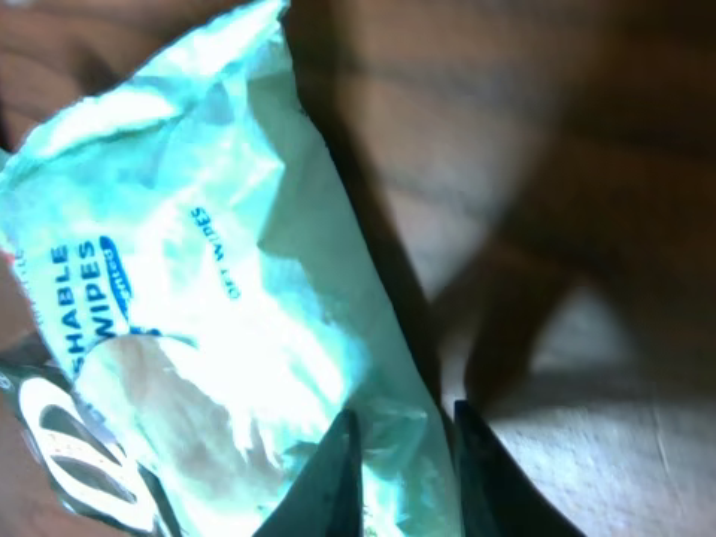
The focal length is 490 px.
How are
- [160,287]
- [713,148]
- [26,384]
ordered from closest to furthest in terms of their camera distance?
[713,148], [160,287], [26,384]

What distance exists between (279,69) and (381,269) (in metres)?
0.039

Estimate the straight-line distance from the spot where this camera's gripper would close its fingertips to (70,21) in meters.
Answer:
0.109

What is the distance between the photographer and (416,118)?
0.076 meters

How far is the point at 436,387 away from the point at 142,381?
0.056 metres

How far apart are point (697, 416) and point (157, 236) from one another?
9.1 cm

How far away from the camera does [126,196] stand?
0.079 meters

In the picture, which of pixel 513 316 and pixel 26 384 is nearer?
pixel 513 316

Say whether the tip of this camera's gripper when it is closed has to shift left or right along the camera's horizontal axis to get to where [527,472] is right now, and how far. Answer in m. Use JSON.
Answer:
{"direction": "right", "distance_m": 0.028}

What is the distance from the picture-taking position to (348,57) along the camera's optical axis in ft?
0.253

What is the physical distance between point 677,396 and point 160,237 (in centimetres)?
8.6

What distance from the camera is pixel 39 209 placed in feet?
0.279

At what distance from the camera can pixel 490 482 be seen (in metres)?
0.062

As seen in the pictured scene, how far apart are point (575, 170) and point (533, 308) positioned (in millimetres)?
24

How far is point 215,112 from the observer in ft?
0.241

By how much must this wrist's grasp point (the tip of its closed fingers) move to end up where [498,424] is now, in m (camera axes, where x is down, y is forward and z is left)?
(-0.003, 0.000, -0.022)

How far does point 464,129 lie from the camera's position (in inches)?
2.87

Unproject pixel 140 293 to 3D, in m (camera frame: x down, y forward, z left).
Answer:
(0.004, 0.083, 0.036)

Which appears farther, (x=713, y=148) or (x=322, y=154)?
(x=322, y=154)

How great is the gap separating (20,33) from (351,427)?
4.48 inches

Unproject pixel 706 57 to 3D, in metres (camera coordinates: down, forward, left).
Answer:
(-0.025, 0.055, -0.042)

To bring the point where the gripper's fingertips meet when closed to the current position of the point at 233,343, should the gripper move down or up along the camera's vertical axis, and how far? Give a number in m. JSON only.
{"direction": "up", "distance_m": 0.021}

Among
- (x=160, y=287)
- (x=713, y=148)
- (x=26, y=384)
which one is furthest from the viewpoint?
(x=26, y=384)

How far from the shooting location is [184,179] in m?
0.075

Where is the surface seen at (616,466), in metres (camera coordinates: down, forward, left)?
(0.036, 0.086, -0.048)

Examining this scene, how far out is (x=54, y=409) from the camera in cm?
13.3

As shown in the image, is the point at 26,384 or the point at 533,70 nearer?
the point at 533,70
